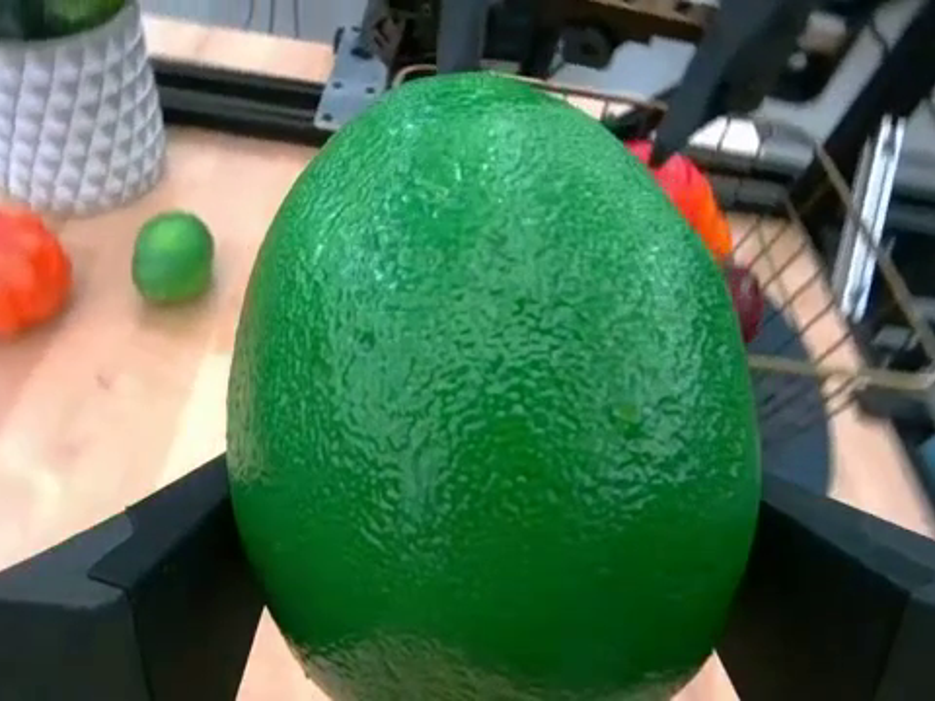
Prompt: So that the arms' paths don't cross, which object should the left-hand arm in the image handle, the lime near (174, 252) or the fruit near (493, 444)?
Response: the lime

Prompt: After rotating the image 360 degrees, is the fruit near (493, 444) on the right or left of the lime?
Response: right

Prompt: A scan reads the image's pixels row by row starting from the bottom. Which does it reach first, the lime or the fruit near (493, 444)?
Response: the fruit

